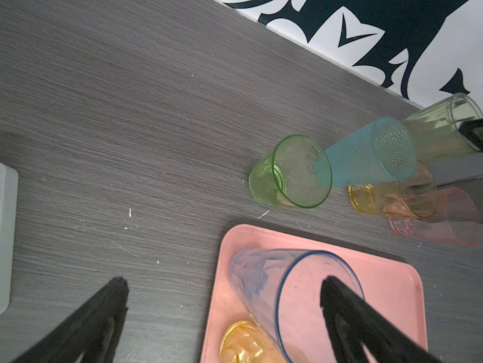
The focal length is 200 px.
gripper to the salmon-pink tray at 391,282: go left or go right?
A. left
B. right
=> B
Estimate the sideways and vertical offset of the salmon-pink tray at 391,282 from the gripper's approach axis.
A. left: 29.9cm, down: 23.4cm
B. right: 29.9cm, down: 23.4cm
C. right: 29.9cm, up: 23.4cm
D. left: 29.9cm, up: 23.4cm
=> B
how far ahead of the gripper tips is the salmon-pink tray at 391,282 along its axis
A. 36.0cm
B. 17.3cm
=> B
